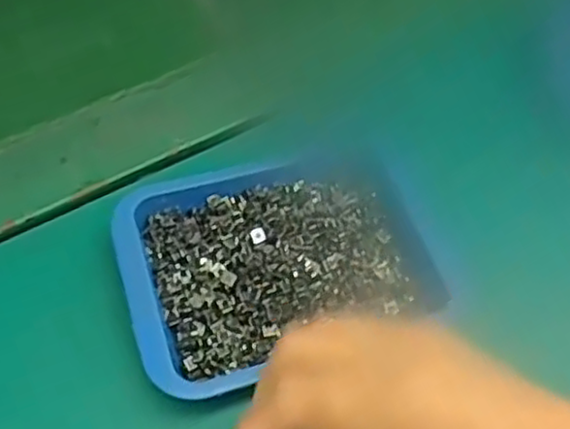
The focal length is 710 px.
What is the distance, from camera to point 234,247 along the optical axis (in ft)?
1.17

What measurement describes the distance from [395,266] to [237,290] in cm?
8.4

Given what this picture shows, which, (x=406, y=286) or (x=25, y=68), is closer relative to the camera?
(x=406, y=286)

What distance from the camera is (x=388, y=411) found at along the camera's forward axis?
229 millimetres

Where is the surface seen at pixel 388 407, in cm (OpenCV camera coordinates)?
(3.4, 6.3, 22.9)

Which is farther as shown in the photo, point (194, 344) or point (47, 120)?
point (47, 120)

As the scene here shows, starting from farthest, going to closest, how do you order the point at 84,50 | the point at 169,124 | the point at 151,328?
1. the point at 84,50
2. the point at 169,124
3. the point at 151,328

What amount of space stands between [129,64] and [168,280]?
171 millimetres

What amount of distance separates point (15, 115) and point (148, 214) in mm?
120

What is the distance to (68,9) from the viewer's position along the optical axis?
1.530 feet

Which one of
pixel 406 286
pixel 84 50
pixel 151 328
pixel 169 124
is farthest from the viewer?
pixel 84 50

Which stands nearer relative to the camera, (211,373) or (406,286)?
(211,373)

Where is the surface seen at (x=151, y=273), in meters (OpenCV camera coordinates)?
(-0.065, 0.029, 0.347)

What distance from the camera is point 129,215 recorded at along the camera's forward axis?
356 millimetres

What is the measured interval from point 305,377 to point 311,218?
13.6 cm

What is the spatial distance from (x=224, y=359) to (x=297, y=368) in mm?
86

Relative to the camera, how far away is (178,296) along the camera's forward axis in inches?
13.42

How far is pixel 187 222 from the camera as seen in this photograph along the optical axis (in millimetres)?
367

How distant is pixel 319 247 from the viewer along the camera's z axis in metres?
0.36

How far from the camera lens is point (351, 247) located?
14.28 inches

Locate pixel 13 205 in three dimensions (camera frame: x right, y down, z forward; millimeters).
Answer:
(-144, -5, 376)

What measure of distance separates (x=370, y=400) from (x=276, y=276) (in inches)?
4.88

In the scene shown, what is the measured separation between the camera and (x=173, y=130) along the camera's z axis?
16.16 inches
